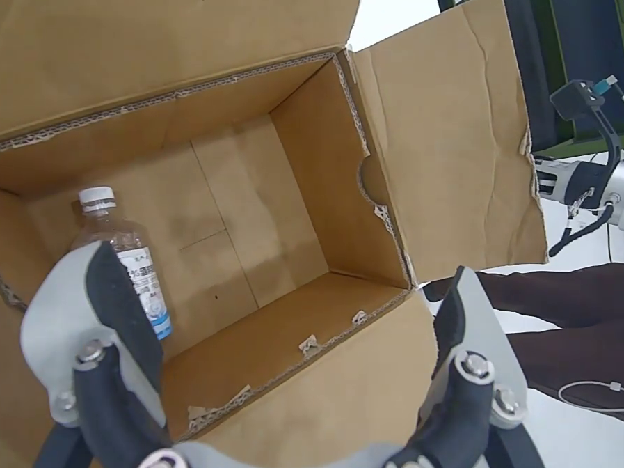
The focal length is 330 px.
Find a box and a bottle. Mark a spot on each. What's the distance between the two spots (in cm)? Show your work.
Box: at (49, 40), depth: about 16.0 cm
Bottle: at (105, 223), depth: about 31.6 cm
Gap across the image: about 9.6 cm
Depth gap = 31.6 - 16.0 = 15.6 cm
Straight-line distance = sqrt(gap across the image^2 + depth gap^2) = sqrt(9.6^2 + 15.6^2) = 18.3 cm
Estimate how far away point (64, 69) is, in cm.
17.6
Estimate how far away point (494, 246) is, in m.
0.304
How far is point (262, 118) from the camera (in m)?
0.414
